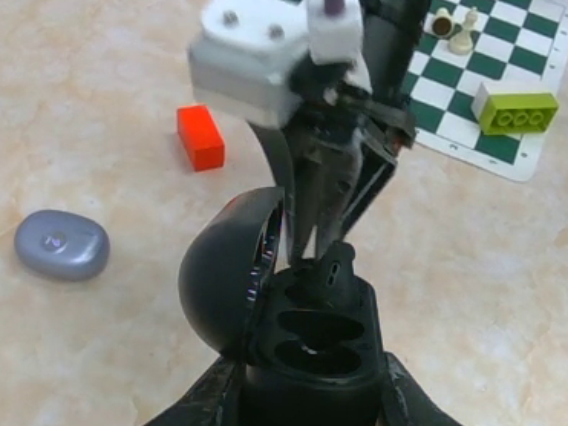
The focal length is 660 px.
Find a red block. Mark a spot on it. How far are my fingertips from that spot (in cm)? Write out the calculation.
Where the fingertips would meet: pixel (307, 369), depth ≈ 14.9 cm
Red block: pixel (199, 134), depth ≈ 52.5 cm
Forward = object depth - fingertip depth = 52.5 - 14.9 = 37.6 cm
Right of the fingertips ≈ -8.6 cm
Down from the fingertips ≈ -13.8 cm
Straight-line distance = √(forward² + right² + down²) = √(37.6² + (-8.6)² + (-13.8)²) = 41.0 cm
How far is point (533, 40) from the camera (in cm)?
71.3
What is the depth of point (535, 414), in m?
0.450
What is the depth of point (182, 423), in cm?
9.8
